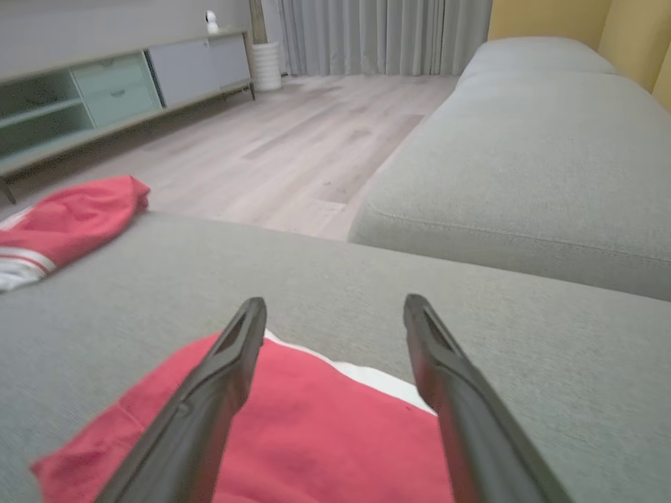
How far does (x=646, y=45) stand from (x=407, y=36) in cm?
242.2

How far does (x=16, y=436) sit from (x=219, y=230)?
0.280 m

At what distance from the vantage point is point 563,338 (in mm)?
242

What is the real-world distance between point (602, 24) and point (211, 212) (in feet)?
7.666

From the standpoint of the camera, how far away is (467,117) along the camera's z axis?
0.755 m

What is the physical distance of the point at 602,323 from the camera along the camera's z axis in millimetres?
256

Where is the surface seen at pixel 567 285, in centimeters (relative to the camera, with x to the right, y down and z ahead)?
(20.6, 3.0, 30.5)

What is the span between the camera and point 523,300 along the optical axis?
28.3cm

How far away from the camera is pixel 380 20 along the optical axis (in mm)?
3241

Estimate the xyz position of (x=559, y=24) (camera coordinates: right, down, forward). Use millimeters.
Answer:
(1306, -1328, 2072)

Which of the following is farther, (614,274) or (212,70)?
(212,70)

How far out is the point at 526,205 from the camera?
1.505 feet

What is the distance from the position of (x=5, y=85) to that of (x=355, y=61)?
280.8 centimetres

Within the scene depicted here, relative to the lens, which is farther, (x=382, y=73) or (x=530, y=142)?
(x=382, y=73)

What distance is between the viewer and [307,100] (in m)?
2.741

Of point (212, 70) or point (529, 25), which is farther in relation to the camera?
point (212, 70)

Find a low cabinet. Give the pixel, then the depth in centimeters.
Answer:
(57, 97), 177.9 centimeters

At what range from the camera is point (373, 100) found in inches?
102.29
